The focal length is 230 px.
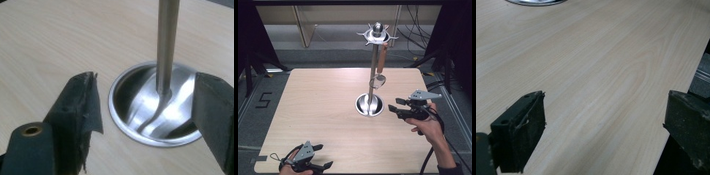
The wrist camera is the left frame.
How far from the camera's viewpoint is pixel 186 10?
0.469 metres

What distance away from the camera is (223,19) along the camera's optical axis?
440 mm

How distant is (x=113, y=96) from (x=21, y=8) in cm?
35.4

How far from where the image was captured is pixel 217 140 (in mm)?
82

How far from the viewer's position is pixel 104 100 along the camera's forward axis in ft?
1.083

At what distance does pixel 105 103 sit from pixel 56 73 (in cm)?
10.6

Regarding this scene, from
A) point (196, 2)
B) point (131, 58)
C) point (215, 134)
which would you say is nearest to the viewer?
point (215, 134)

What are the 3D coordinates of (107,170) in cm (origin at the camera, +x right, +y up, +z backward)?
(-1.1, -9.3, -26.6)

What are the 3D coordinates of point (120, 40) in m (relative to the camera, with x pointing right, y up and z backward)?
(0.006, 0.084, -0.416)

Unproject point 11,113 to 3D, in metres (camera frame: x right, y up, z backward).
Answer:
(-0.148, -0.036, -0.330)

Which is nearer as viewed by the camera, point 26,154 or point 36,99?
point 26,154

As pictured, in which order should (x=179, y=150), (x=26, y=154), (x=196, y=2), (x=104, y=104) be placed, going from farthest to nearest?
1. (x=196, y=2)
2. (x=104, y=104)
3. (x=179, y=150)
4. (x=26, y=154)

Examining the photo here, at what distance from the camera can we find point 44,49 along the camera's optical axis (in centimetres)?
41.9

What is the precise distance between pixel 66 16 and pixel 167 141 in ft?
1.134

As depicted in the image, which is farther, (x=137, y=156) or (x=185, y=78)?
(x=185, y=78)

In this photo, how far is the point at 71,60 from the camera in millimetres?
393

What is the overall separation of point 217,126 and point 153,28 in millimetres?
377

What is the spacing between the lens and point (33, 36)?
1.477 ft

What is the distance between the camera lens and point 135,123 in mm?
298

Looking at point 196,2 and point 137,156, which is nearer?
point 137,156

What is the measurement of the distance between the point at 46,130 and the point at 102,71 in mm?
304

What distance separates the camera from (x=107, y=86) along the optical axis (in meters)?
0.346

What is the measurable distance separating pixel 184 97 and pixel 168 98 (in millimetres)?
22
